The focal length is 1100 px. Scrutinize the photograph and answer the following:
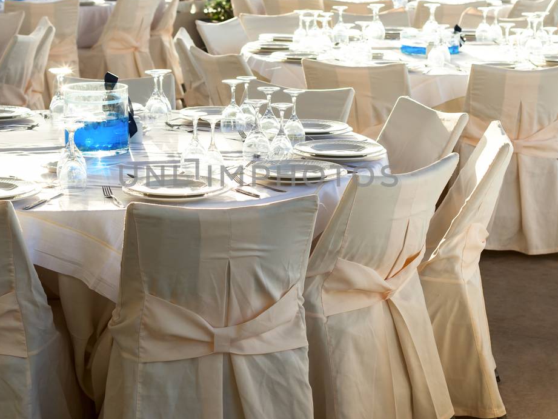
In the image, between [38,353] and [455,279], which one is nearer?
[38,353]

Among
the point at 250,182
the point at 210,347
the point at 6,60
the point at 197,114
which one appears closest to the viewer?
the point at 210,347

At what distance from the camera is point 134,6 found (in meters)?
8.20

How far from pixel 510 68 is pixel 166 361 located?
121 inches

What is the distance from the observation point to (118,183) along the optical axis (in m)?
3.31

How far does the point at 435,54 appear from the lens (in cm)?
561

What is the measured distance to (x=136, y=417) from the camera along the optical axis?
9.12 feet

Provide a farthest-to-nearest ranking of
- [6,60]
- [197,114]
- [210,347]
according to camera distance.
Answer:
[6,60]
[197,114]
[210,347]

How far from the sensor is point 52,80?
25.8 feet

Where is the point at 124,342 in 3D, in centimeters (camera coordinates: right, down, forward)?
(-40, 34, 282)

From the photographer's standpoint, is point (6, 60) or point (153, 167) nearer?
point (153, 167)

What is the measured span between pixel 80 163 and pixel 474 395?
1.48 meters

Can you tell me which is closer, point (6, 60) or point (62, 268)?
point (62, 268)

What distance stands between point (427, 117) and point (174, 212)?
1.63 m

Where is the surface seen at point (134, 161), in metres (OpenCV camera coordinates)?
(-0.48, -0.16, 3.61)

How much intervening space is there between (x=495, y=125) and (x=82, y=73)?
5.49 metres

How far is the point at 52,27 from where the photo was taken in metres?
6.38

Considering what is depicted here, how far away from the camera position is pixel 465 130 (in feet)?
17.6

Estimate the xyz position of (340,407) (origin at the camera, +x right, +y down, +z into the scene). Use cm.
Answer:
(17, 56, 314)

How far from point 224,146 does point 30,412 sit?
1.32 m

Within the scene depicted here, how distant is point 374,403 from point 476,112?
2.39 m

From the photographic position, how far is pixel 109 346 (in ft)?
10.1

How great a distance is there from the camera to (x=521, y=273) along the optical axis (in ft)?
17.2
